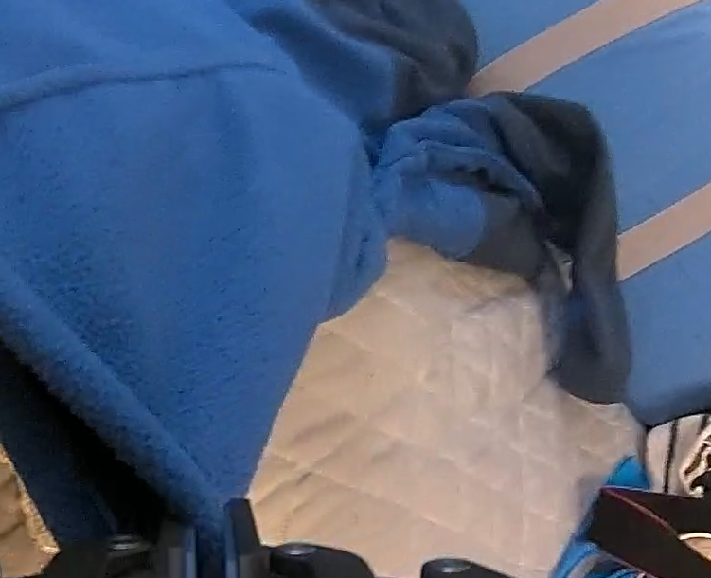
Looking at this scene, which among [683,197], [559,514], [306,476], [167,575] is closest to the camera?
[167,575]

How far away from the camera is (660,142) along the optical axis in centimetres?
67.2

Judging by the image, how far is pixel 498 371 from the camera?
0.554 meters

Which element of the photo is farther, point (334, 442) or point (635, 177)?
point (635, 177)

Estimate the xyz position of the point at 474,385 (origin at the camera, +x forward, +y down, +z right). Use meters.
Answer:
(0.520, 0.069, 0.090)

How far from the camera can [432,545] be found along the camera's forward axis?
0.420 m

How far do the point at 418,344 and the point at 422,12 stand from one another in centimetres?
33.3

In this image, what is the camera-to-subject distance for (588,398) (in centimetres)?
59.8

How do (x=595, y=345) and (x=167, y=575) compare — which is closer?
(x=167, y=575)

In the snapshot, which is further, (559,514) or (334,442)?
(559,514)

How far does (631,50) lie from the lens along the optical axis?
67.1 cm

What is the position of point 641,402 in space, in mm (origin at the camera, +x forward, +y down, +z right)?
(715, 113, 314)

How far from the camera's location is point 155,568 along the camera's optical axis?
9.5 centimetres

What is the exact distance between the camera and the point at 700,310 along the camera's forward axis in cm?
67.5

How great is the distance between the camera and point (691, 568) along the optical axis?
52.4cm

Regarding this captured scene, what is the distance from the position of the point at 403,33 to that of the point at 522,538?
0.425 meters

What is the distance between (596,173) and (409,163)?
20.7 cm

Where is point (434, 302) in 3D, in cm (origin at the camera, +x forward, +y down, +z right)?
(52.4, 1.0, 5.9)

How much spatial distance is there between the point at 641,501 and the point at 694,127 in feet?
1.210

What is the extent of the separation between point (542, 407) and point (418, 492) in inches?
8.01

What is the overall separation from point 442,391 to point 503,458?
8.2 centimetres

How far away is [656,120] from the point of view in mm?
671

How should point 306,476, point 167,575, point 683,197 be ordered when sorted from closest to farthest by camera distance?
point 167,575 → point 306,476 → point 683,197
